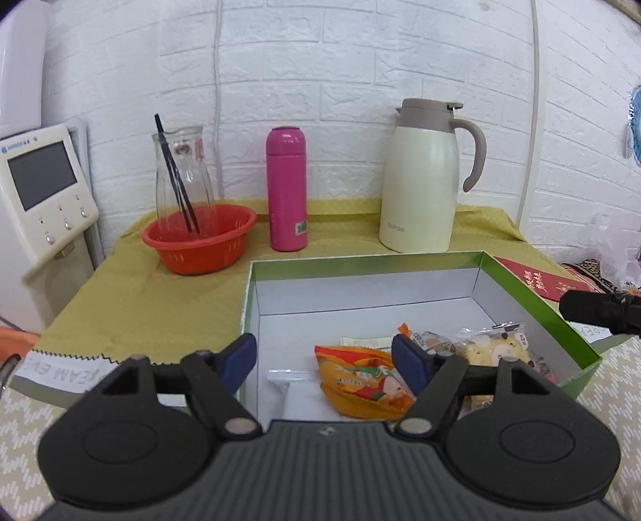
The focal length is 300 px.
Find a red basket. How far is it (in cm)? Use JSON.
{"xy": [212, 254], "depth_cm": 38.2}
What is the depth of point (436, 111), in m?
0.388
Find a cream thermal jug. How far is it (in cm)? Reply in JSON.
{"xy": [421, 167], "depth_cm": 42.2}
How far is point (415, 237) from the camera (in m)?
0.469
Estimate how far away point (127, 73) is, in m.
0.366
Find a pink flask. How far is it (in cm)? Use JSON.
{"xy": [285, 142], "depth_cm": 40.7}
